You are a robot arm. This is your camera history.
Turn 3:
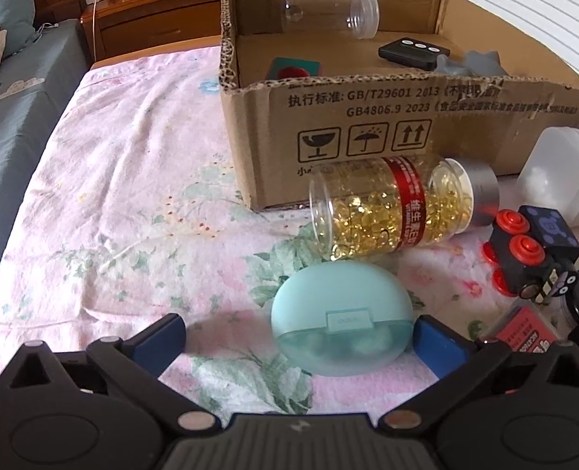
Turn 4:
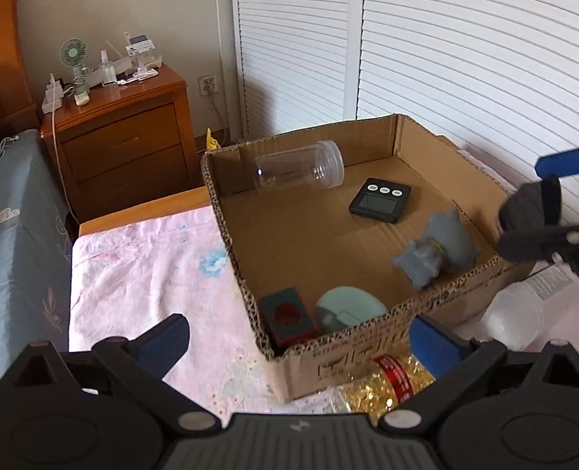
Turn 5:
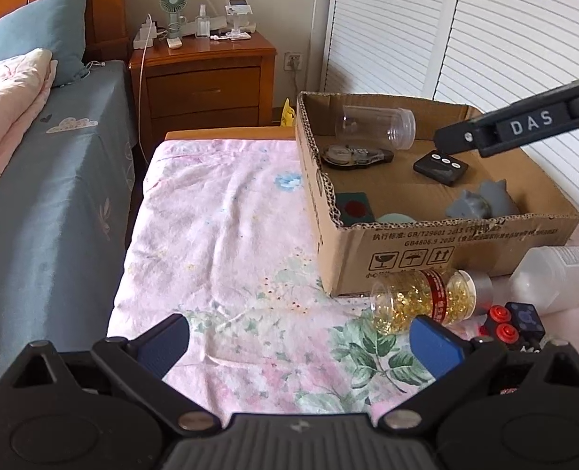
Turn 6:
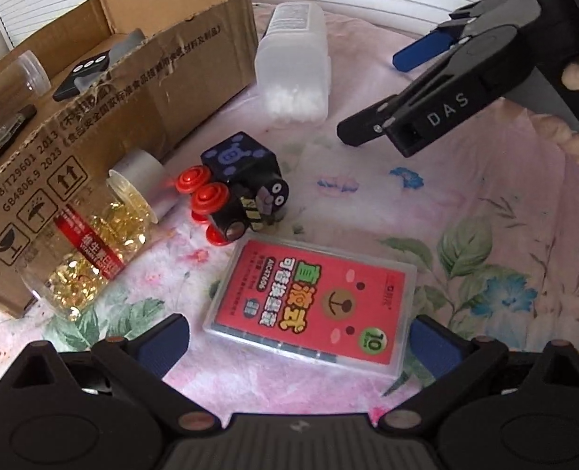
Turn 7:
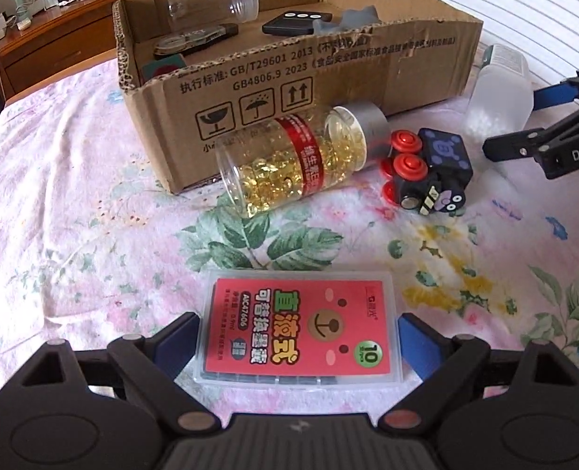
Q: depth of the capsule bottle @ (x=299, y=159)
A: 16.6cm
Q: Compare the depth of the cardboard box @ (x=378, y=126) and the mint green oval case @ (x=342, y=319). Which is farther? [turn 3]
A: the cardboard box
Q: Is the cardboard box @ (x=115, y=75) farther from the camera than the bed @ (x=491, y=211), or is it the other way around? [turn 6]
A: the bed
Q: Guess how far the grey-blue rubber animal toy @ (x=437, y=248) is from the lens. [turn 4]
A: 25.8cm
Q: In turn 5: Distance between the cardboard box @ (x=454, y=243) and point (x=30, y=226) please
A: 54.9cm
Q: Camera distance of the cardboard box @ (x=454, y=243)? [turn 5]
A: 24.1cm
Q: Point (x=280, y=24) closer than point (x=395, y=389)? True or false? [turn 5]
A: false
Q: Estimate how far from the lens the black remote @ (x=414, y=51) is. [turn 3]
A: 27.1cm
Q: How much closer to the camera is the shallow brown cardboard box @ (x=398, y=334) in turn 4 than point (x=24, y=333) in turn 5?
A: 8.6cm
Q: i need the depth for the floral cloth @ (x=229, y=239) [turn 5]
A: 31.2cm
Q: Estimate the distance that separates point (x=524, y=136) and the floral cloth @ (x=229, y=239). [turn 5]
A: 24.9cm
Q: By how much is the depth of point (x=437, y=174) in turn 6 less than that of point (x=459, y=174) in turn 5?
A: 17.2cm
